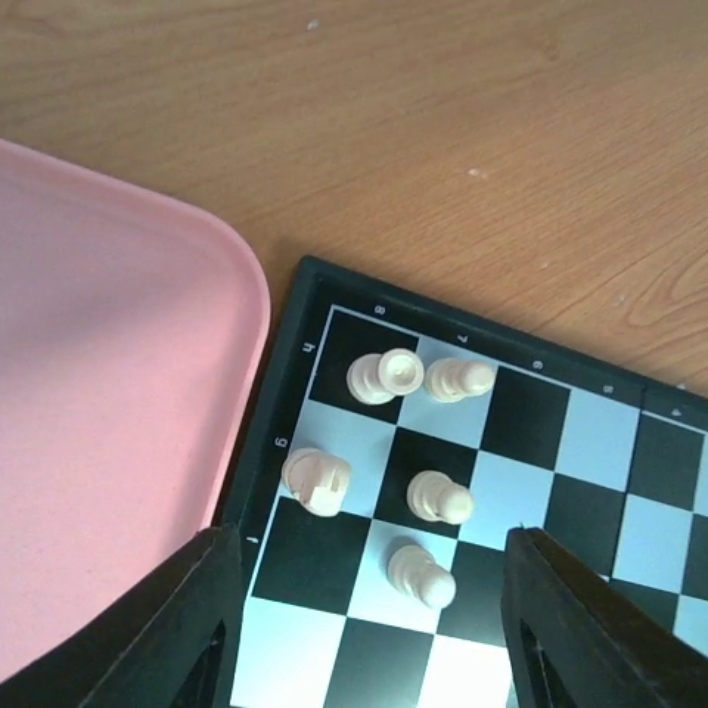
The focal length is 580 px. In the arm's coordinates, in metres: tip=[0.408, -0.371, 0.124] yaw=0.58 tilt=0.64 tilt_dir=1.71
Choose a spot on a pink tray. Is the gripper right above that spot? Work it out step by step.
Pink tray: at (86, 313)
Where the gripper would land: (306, 516)
Offset right in the image ≈ -0.064 m
Offset up in the image ≈ 0.060 m
Image right, in the arm's axes = (cos(yaw), sin(yaw)) = (cos(0.58), sin(0.58)) = (0.836, 0.548)
Image up, in the arm's axes = (-sin(yaw), cos(yaw)) = (-0.548, 0.836)
Move = offset right · image right + offset up · image up = -0.064 · (0.836, 0.548) + 0.060 · (-0.548, 0.836) = (-0.086, 0.015) m
New position = tip + move = (0.408, -0.371) + (-0.086, 0.015) = (0.322, -0.356) m
Distance to move = √((-0.086)² + 0.015²) = 0.087 m
Lined up (within 0.02 m)? 0.087 ≥ 0.02, so no
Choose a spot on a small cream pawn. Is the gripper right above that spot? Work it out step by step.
Small cream pawn: at (437, 497)
Where the gripper would land: (306, 516)
Offset right in the image ≈ 0.042 m
Offset up in the image ≈ 0.002 m
Image right, in the arm's axes = (cos(yaw), sin(yaw)) = (cos(0.58), sin(0.58)) = (0.836, 0.548)
Image up, in the arm's axes = (-sin(yaw), cos(yaw)) = (-0.548, 0.836)
Move = offset right · image right + offset up · image up = 0.042 · (0.836, 0.548) + 0.002 · (-0.548, 0.836) = (0.034, 0.025) m
New position = tip + move = (0.408, -0.371) + (0.034, 0.025) = (0.442, -0.346) m
Distance to move = √(0.034² + 0.025²) = 0.042 m
Lined up (within 0.02 m)? 0.042 ≥ 0.02, so no
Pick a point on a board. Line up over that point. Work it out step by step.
Board: at (639, 472)
Where the gripper would land: (306, 516)
Offset right in the image ≈ 0.135 m
Offset up in the image ≈ 0.007 m
Image right, in the arm's axes = (cos(yaw), sin(yaw)) = (cos(0.58), sin(0.58)) = (0.836, 0.548)
Image up, in the arm's axes = (-sin(yaw), cos(yaw)) = (-0.548, 0.836)
Move = offset right · image right + offset up · image up = 0.135 · (0.836, 0.548) + 0.007 · (-0.548, 0.836) = (0.109, 0.080) m
New position = tip + move = (0.408, -0.371) + (0.109, 0.080) = (0.517, -0.291) m
Distance to move = √(0.109² + 0.080²) = 0.135 m
Already lined up (within 0.02 m)? 0.135 ≥ 0.02, so no
